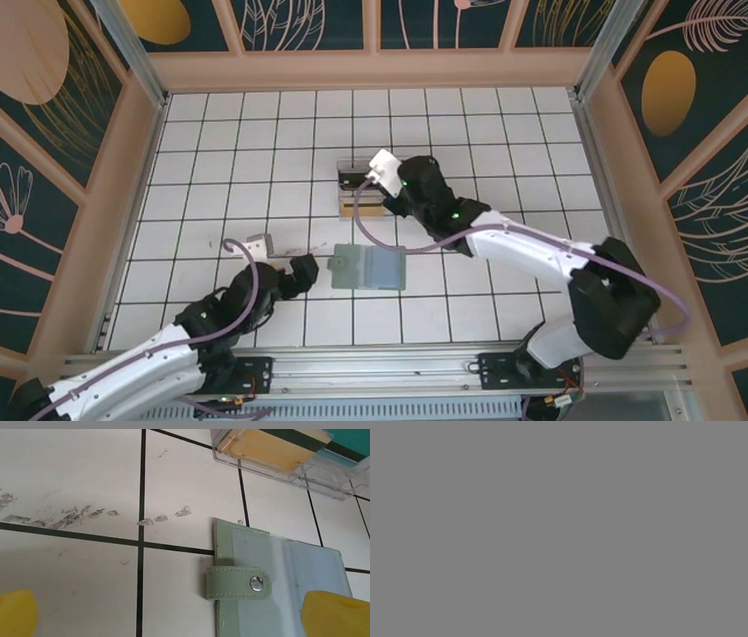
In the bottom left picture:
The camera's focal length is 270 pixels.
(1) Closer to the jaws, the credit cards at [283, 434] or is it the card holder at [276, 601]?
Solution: The card holder
